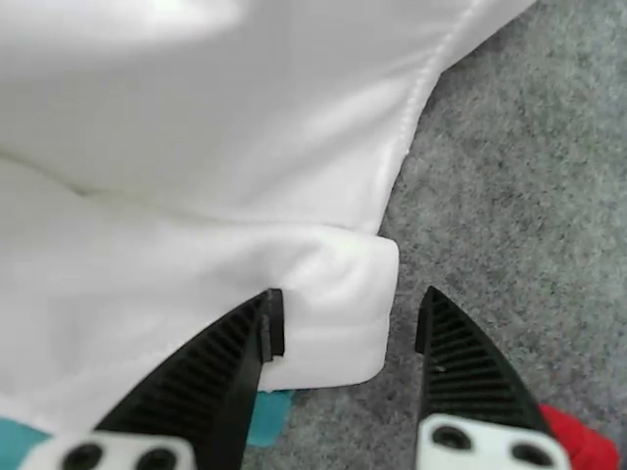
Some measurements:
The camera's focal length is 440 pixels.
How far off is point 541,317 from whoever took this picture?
Around 154 millimetres.
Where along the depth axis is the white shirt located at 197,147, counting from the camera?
Around 137 millimetres.
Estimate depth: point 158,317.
Around 146 millimetres.
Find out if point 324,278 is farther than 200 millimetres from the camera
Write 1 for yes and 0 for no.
0
